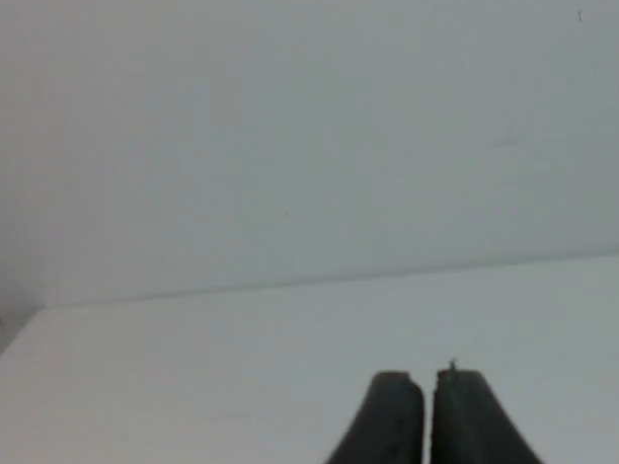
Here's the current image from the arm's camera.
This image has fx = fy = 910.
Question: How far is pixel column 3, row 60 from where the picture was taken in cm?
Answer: 59.5 centimeters.

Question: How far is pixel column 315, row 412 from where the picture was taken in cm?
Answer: 51.0 centimeters.

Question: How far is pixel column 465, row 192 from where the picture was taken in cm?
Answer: 60.1 centimeters.

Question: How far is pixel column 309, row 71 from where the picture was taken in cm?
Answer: 57.6 centimeters.

